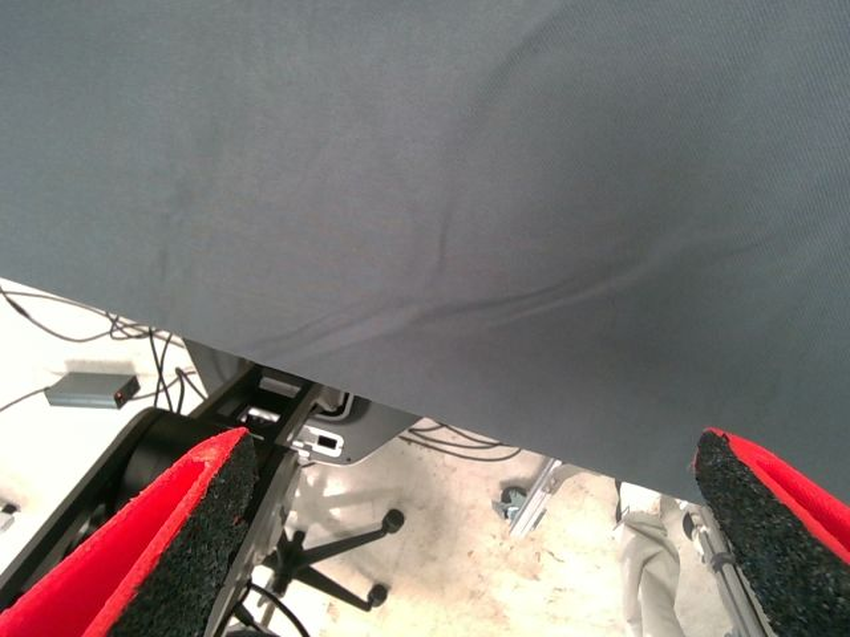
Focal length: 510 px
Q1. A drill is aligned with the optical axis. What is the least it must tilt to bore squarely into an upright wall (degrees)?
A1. 61

